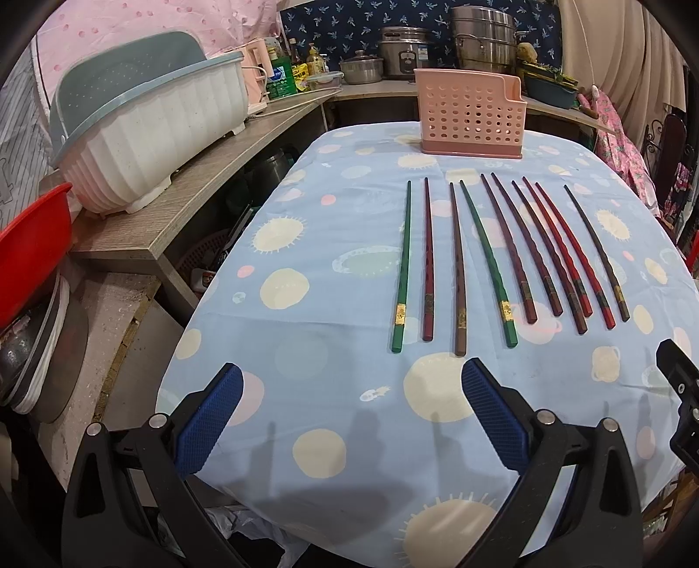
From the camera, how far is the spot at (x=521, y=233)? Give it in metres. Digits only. 0.243
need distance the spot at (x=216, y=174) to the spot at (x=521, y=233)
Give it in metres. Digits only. 0.390
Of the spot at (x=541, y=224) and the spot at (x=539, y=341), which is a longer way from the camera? spot at (x=541, y=224)
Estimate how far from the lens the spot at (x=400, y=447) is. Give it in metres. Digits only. 0.142
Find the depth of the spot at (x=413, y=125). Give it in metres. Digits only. 0.516
